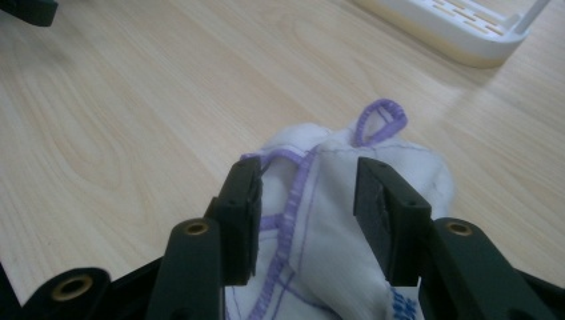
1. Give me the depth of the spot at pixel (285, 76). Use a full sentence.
The range from the camera to the spot at pixel (285, 76) is 223 mm.
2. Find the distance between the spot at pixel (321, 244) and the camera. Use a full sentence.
The distance from the camera to the spot at pixel (321, 244) is 131 mm.
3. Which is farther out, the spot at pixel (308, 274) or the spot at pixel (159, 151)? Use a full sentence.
From the camera's viewpoint, the farther of the spot at pixel (308, 274) and the spot at pixel (159, 151) is the spot at pixel (159, 151).
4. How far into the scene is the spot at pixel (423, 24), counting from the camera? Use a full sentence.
The distance between the lens and the spot at pixel (423, 24) is 244 mm.
